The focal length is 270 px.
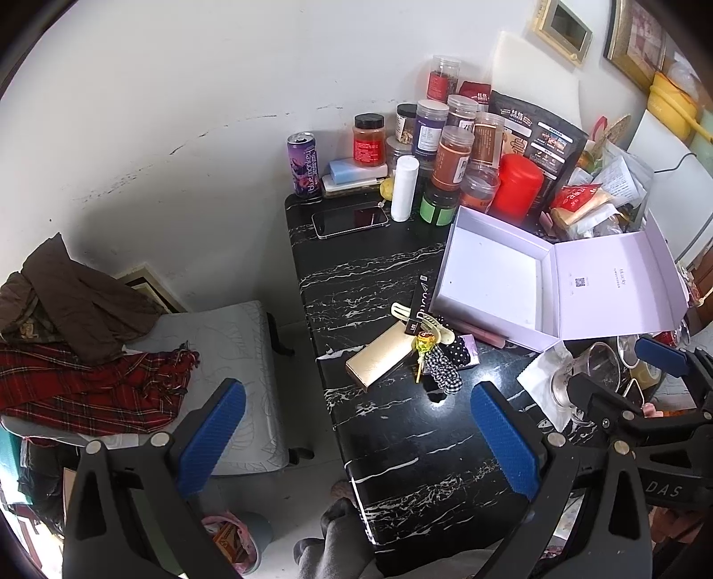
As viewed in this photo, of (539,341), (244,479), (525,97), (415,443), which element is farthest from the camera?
(244,479)

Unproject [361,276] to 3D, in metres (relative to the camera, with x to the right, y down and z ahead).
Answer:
(0.010, -0.043, 0.468)

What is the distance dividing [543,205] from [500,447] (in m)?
0.668

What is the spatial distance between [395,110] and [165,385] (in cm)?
88.3

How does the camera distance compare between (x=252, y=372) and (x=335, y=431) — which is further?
(x=252, y=372)

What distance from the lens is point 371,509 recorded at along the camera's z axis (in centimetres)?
28.7

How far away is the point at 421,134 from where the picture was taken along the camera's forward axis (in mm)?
426

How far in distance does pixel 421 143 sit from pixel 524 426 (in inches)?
19.85

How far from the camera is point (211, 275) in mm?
741

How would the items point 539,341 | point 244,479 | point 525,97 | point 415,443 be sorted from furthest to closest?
1. point 244,479
2. point 525,97
3. point 539,341
4. point 415,443

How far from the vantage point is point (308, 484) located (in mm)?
876

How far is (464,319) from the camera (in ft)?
1.342

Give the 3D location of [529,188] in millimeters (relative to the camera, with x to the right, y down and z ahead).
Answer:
(345, -225, 431)

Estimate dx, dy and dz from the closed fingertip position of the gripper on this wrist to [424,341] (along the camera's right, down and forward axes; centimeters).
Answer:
(8.9, 1.7, 21.4)

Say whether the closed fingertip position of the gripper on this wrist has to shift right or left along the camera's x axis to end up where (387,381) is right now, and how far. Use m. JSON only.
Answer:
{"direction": "right", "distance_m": 0.045}

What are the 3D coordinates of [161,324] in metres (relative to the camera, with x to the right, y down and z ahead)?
(-0.583, 0.069, 0.675)

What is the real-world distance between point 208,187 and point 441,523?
0.750 m

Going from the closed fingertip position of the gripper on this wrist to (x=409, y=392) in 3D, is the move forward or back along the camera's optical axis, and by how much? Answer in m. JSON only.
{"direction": "forward", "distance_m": 0.239}

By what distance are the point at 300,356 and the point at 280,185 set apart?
0.766 meters

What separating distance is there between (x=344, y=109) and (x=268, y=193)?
0.257 m

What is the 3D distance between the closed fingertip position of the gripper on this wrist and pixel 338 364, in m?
0.268

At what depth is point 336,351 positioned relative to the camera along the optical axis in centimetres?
40.1

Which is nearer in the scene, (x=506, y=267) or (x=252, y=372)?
(x=506, y=267)

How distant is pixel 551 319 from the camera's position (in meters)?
0.385

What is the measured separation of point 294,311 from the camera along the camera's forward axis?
103.0 centimetres

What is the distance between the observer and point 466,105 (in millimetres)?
368
